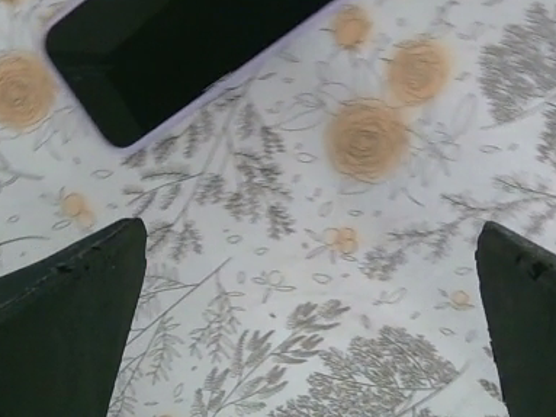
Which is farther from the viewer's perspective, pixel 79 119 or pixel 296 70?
pixel 79 119

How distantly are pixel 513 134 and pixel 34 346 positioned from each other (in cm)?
23.4

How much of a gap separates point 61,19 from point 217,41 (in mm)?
77

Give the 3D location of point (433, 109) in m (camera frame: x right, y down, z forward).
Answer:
(0.075, -0.048, 0.267)

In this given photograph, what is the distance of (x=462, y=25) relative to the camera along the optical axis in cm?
25.6

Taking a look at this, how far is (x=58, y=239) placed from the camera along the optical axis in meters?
0.313

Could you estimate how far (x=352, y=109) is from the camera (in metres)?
0.273

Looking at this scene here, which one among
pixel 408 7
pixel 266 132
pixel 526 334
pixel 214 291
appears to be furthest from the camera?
pixel 214 291

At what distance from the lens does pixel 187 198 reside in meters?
0.296

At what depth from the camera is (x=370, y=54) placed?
10.45 inches

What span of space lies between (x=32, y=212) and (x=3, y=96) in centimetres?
6.3

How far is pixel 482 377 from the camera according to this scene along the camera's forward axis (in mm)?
294

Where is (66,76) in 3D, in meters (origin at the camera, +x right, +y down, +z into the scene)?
(-0.104, -0.065, 0.278)

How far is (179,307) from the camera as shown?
0.311 m

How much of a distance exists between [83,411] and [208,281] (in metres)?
0.189

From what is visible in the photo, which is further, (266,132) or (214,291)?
(214,291)

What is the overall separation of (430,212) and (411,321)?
58mm

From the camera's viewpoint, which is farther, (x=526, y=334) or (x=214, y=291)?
(x=214, y=291)

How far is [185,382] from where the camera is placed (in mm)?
321

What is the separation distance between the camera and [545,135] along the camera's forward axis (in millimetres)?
261

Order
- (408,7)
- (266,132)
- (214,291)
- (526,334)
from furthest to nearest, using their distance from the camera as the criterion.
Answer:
(214,291) > (266,132) > (408,7) > (526,334)

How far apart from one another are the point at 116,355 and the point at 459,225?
193 millimetres

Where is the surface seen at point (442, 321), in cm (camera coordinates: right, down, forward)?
(8.4, 5.8, 29.0)
